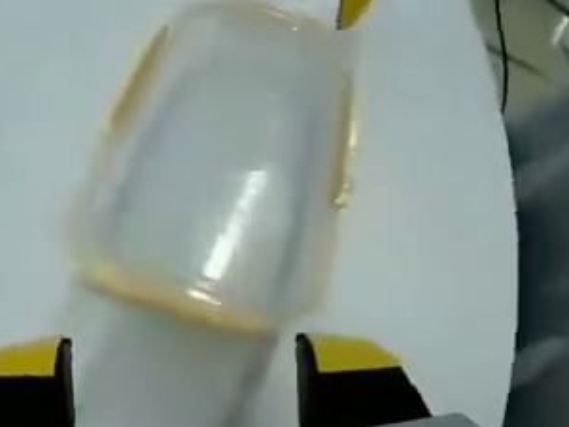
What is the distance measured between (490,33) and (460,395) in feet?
7.271

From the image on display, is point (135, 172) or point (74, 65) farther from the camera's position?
point (74, 65)

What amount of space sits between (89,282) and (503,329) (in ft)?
0.901

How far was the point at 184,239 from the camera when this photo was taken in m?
0.224

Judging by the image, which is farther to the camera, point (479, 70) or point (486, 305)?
point (479, 70)

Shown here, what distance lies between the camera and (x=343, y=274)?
0.240 m

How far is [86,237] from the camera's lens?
8.17 inches

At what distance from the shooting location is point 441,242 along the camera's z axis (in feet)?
0.880

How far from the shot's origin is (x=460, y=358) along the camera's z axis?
0.235 meters

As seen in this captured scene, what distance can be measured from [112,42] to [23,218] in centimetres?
16.2

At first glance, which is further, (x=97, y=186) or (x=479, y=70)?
(x=479, y=70)

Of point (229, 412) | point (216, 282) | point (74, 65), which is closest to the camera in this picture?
point (229, 412)

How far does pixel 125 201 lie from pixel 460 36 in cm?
39.9

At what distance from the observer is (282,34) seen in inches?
12.68

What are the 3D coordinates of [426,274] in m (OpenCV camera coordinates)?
(0.095, 0.042, 0.254)

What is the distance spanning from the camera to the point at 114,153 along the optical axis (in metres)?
0.234

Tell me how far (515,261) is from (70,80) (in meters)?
0.367

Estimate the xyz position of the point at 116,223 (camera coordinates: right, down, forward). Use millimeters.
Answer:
(-95, 8, 216)

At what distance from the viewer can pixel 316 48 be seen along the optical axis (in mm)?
325

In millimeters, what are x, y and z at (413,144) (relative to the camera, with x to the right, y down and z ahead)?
(102, -50, 301)

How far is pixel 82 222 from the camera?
0.690 feet

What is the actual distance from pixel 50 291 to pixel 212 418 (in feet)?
0.362

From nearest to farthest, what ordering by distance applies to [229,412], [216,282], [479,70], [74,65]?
[229,412] → [216,282] → [74,65] → [479,70]
